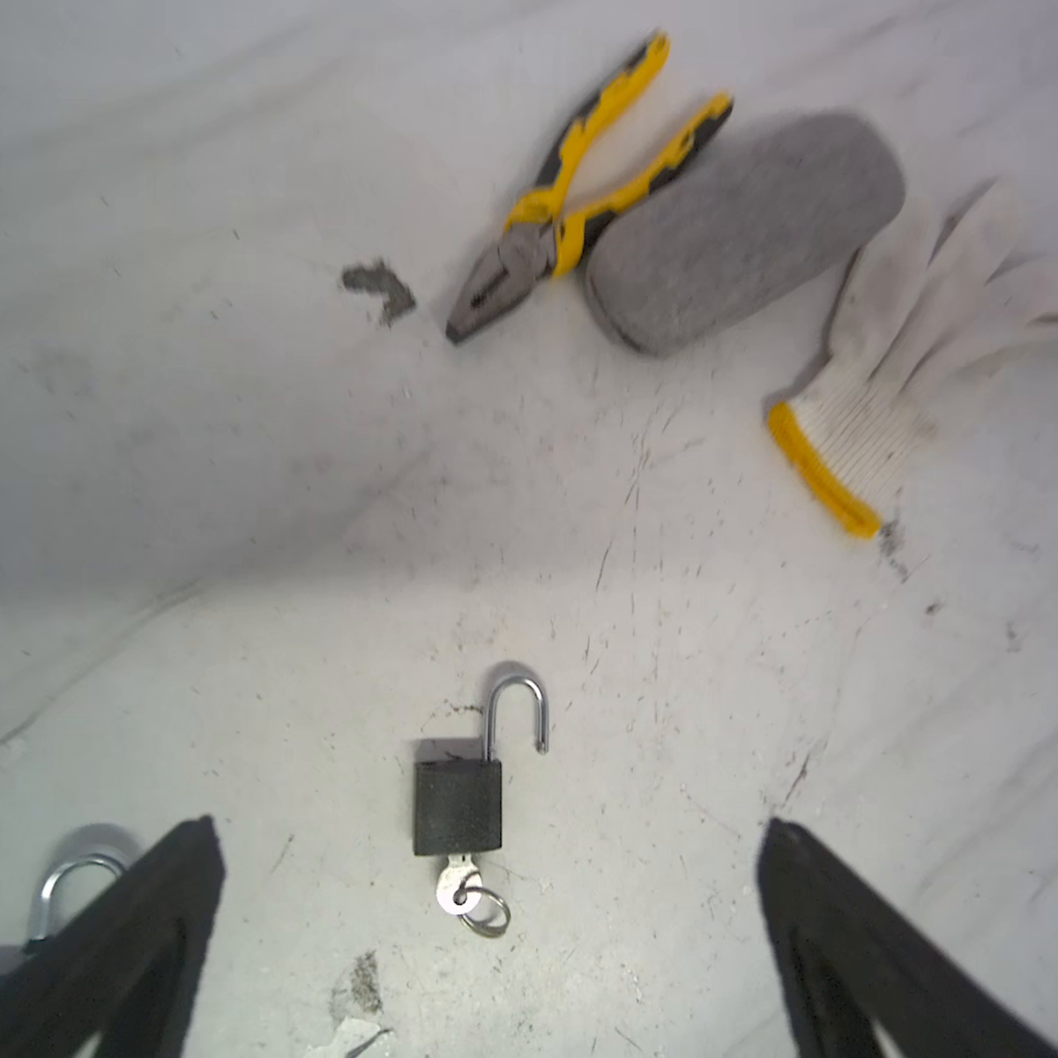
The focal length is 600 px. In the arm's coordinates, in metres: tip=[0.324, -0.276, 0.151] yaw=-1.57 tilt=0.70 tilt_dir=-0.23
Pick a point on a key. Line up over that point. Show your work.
Key: pixel (454, 887)
Where the gripper would land: (421, 746)
Offset right in the picture ~ 0.014 m
Offset up in the picture ~ -0.047 m
Picture right, in the arm's axes = (cos(yaw), sin(yaw)) = (cos(-1.57), sin(-1.57)) = (0.001, -1.000)
Picture up, in the arm's axes = (-sin(yaw), cos(yaw)) = (1.000, 0.001)
Move = offset right * picture right + offset up * picture up = 0.014 * (0.001, -1.000) + (-0.047) * (1.000, 0.001) = (-0.047, -0.014) m
New position = tip + move = (0.324, -0.276) + (-0.047, -0.014) = (0.277, -0.290) m
Length of the move = sqrt((-0.047)**2 + (-0.014)**2) = 0.049 m
Already lined up (within 0.02 m)? 0.049 >= 0.02, so no
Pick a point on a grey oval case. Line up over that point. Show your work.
Grey oval case: pixel (745, 230)
Where the gripper would land: (421, 746)
Offset right in the picture ~ 0.123 m
Offset up in the picture ~ 0.189 m
Picture right, in the arm's axes = (cos(yaw), sin(yaw)) = (cos(-1.57), sin(-1.57)) = (0.001, -1.000)
Picture up, in the arm's axes = (-sin(yaw), cos(yaw)) = (1.000, 0.001)
Move = offset right * picture right + offset up * picture up = 0.123 * (0.001, -1.000) + 0.189 * (1.000, 0.001) = (0.189, -0.123) m
New position = tip + move = (0.324, -0.276) + (0.189, -0.123) = (0.513, -0.399) m
Length of the move = sqrt(0.189**2 + (-0.123)**2) = 0.225 m
Already lined up (within 0.02 m)? 0.225 >= 0.02, so no
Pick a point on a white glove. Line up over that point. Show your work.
White glove: pixel (927, 320)
Where the gripper would land: (421, 746)
Offset right in the picture ~ 0.236 m
Offset up in the picture ~ 0.178 m
Picture right, in the arm's axes = (cos(yaw), sin(yaw)) = (cos(-1.57), sin(-1.57)) = (0.001, -1.000)
Picture up, in the arm's axes = (-sin(yaw), cos(yaw)) = (1.000, 0.001)
Move = offset right * picture right + offset up * picture up = 0.236 * (0.001, -1.000) + 0.178 * (1.000, 0.001) = (0.178, -0.236) m
New position = tip + move = (0.324, -0.276) + (0.178, -0.236) = (0.502, -0.512) m
Length of the move = sqrt(0.178**2 + (-0.236)**2) = 0.296 m
Already lined up (within 0.02 m)? 0.296 >= 0.02, so no
